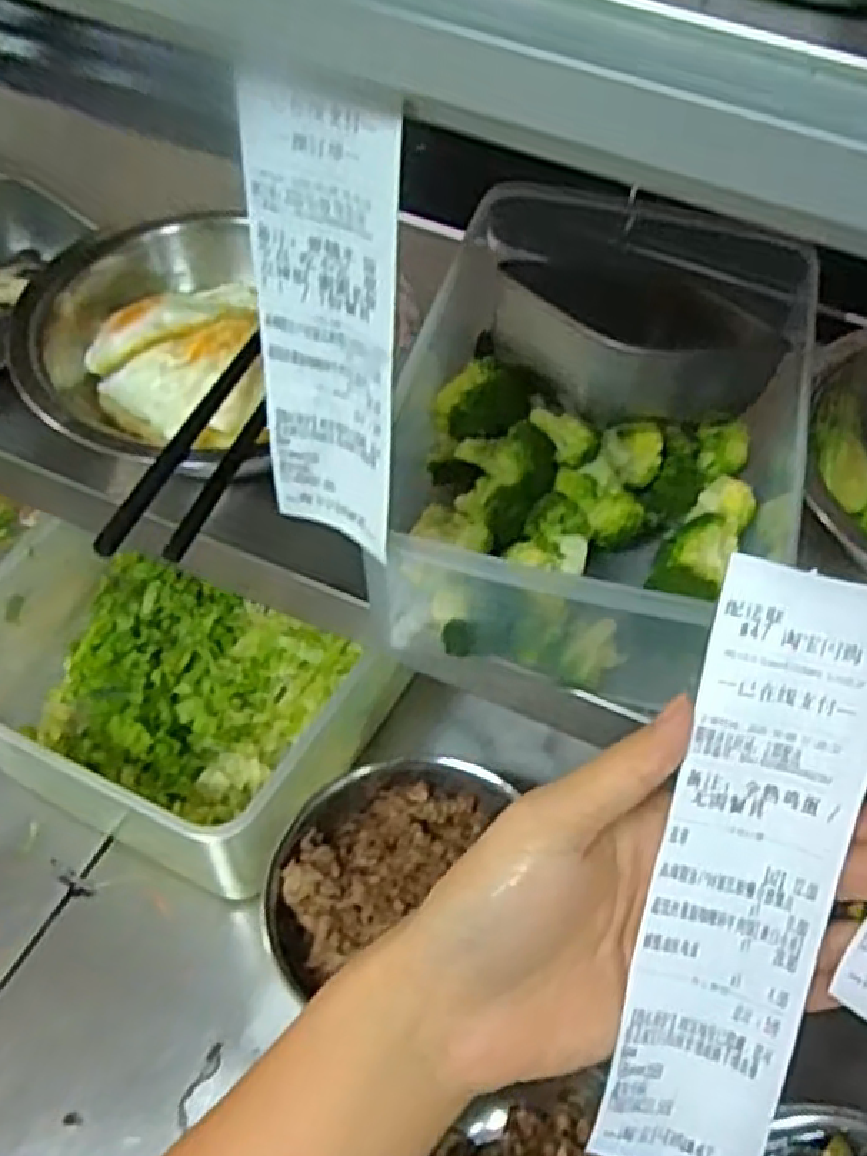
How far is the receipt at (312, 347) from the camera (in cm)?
33.7
